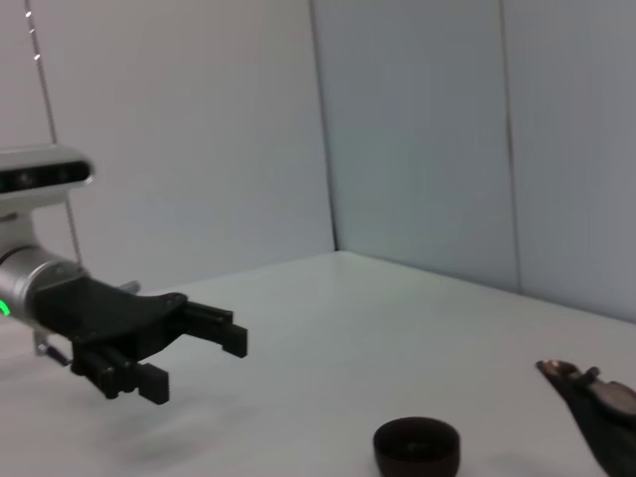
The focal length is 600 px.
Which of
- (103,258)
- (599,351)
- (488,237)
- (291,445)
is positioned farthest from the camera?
(103,258)

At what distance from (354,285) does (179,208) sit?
280mm

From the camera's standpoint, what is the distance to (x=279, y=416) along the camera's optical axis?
47.1 centimetres

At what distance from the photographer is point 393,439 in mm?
363

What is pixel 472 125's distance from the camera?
2.300 feet

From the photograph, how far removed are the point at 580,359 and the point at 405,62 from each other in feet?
1.404

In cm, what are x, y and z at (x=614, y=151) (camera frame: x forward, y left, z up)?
(56.2, -26.8, 8.2)

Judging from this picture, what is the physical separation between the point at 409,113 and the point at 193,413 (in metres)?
0.479

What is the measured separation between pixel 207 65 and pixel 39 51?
8.48 inches

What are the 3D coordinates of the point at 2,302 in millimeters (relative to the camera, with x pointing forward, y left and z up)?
(424, 225, -44)

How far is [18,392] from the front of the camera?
0.568 meters

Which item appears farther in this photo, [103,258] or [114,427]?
[103,258]

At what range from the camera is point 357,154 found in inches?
35.84

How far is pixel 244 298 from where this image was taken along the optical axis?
2.625ft

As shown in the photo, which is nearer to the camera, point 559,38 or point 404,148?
point 559,38

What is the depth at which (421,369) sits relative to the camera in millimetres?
532

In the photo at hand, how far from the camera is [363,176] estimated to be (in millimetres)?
912

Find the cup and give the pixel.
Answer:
[417, 443]
